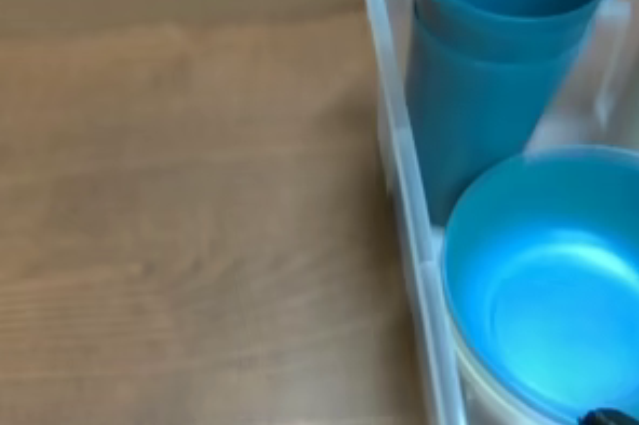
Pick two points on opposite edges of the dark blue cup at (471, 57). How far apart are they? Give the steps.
Physical size: about 8.1 cm
Edge pixels: (412, 30), (554, 94)
Size in pixels = sqrt((554 - 412)^2 + (94 - 30)^2) = 156 px
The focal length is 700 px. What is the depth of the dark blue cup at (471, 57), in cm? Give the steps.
Distance from the camera = focal length * physical size / size in pixels = 700 * 8.1 / 156 = 36.3 cm
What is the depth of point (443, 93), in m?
0.373
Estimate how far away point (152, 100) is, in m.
0.591
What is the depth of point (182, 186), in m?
0.534
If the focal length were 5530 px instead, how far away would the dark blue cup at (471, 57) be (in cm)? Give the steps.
Distance from the camera = focal length * physical size / size in pixels = 5530 * 8.1 / 156 = 287.1 cm
